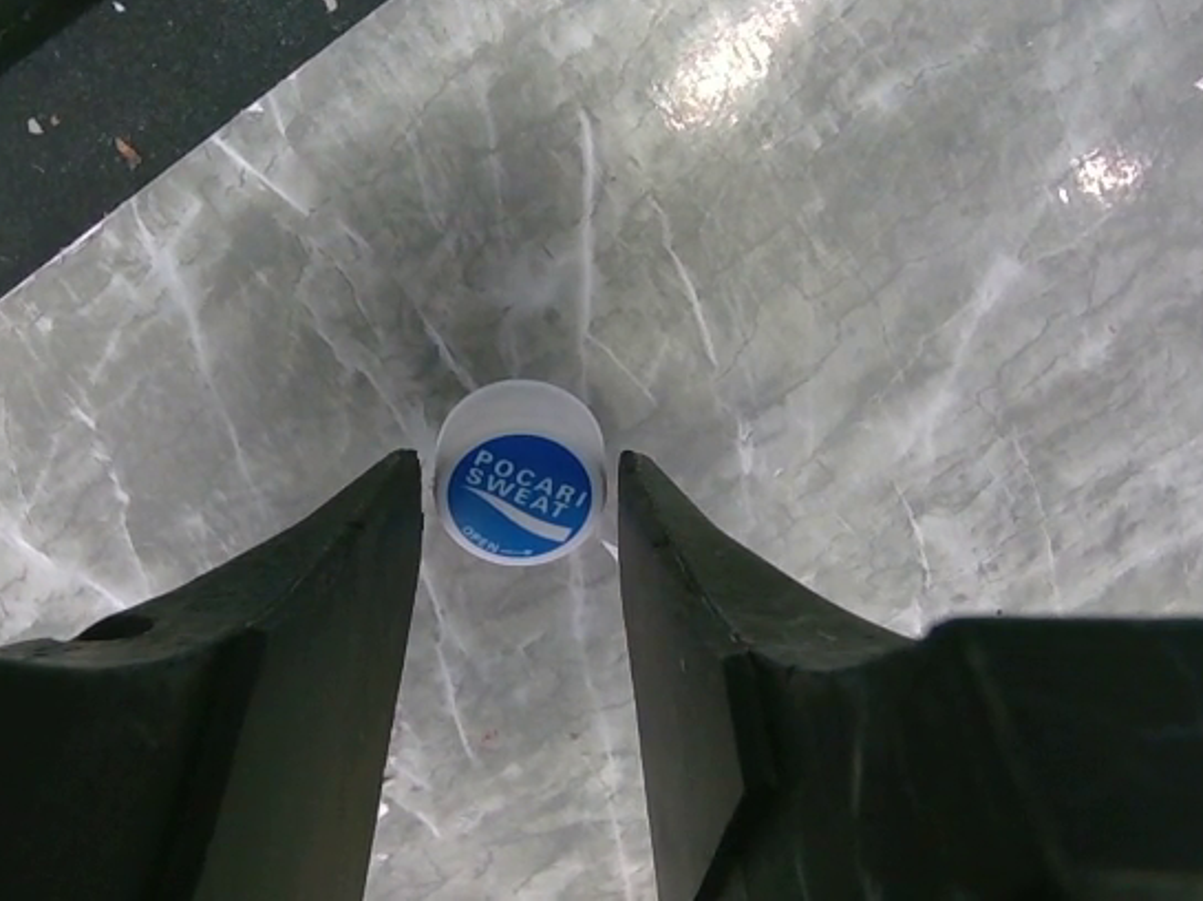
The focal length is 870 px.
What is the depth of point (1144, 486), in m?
0.167
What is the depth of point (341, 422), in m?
0.156
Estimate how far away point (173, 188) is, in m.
0.138
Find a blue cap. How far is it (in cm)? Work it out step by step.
Pixel: (517, 491)
Edge pixels: (446, 497), (592, 497)
Size in pixels = 592 − 446 = 146 px
Real size ≈ 2.4 cm
Depth = focal length × real size ÷ size in pixels = 870 × 2.4 ÷ 146 = 14.3 cm
